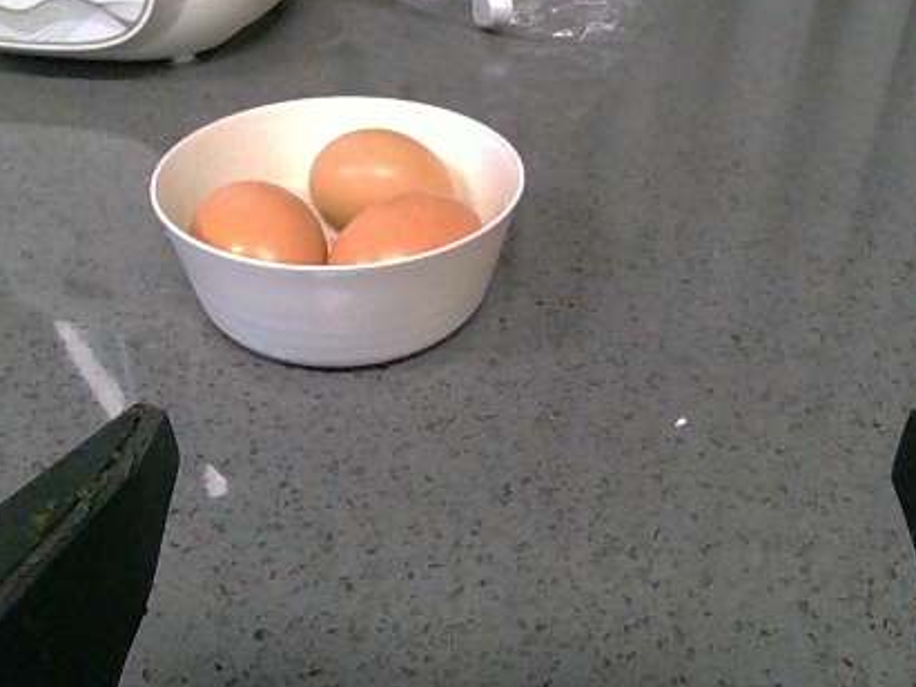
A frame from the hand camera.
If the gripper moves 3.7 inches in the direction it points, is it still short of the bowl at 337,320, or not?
Yes.
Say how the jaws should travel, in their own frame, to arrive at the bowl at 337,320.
Left: 1.6 inches, down: 3.0 inches and forward: 5.1 inches.
